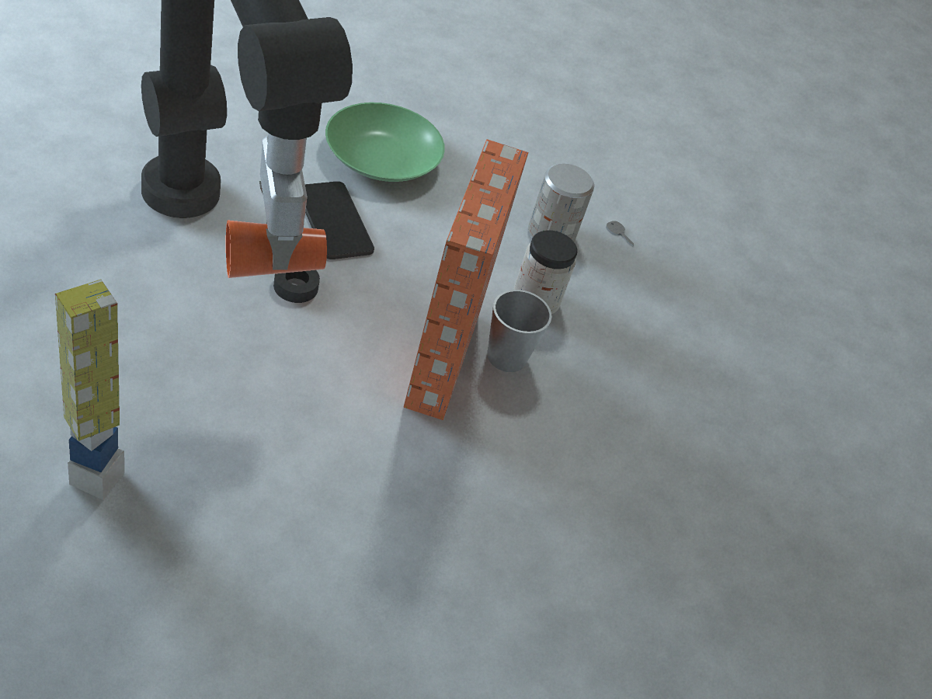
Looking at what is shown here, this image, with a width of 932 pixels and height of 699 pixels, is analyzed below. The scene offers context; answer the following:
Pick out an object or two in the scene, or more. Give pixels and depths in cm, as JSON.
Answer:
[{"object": "bowl", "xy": [384, 141], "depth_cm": 183.7}, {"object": "jar", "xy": [547, 267], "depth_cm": 158.3}]

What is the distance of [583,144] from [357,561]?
0.90m

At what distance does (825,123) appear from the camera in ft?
7.02

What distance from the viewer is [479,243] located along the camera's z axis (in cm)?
128.8

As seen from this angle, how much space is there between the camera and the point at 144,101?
1.55 m

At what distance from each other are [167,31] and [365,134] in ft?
1.47

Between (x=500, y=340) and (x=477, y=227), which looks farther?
(x=500, y=340)

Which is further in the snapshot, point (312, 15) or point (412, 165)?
point (312, 15)

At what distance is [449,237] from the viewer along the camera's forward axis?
128.4 cm

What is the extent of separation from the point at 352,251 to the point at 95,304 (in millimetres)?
579

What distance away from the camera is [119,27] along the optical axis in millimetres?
1903

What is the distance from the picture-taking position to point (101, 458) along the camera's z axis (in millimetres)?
1268

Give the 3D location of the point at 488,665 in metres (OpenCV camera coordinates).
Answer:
(0.025, 0.342, 1.271)

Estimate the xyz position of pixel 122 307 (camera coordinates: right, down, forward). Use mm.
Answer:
(-440, -54, 1507)

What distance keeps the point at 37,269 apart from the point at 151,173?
0.21 m

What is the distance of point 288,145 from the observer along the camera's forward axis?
4.005 feet

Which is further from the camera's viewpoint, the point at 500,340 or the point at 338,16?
the point at 338,16

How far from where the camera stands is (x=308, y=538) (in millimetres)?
1333
